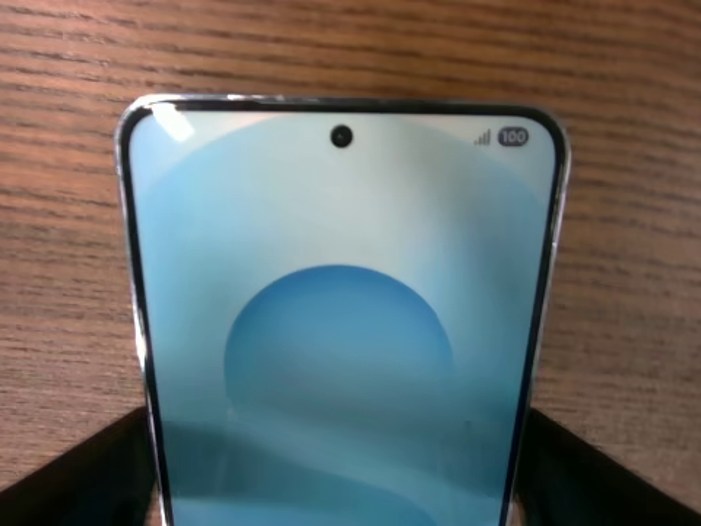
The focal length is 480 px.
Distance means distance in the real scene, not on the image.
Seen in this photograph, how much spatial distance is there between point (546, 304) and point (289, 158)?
2.10 inches

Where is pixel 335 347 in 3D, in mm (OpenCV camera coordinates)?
(-3, 15, 83)

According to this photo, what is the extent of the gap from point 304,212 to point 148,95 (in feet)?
0.112

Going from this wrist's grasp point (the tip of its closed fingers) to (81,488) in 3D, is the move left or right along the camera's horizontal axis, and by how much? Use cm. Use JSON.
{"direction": "left", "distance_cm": 3.5}

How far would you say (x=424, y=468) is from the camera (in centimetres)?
9.1

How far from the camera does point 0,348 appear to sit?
0.093 metres

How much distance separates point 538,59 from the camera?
0.079 m

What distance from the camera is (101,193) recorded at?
85 millimetres

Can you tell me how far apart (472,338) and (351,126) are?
0.137ft

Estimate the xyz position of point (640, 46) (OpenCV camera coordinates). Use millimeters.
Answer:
(48, -36, 79)

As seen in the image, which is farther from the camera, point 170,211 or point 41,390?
point 41,390

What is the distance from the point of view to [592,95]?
8.1 cm

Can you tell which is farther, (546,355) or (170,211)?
(546,355)

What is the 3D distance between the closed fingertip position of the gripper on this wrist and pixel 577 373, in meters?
0.050

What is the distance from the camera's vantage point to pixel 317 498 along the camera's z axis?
3.58 inches

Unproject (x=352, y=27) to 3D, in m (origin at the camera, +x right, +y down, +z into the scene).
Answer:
(0.000, -0.039, 0.078)

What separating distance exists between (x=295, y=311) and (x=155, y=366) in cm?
2.7

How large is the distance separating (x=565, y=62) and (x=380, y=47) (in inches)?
1.23

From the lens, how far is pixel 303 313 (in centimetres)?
8.1

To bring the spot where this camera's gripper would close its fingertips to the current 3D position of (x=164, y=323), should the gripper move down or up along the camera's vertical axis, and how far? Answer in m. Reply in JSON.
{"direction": "up", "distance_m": 0.024}

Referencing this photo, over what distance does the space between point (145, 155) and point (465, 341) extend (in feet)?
0.201

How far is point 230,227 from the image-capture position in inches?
2.99

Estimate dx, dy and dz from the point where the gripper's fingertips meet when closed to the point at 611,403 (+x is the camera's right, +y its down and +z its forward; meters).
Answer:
(0.057, -0.005, 0.004)

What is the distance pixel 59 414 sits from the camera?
0.320ft
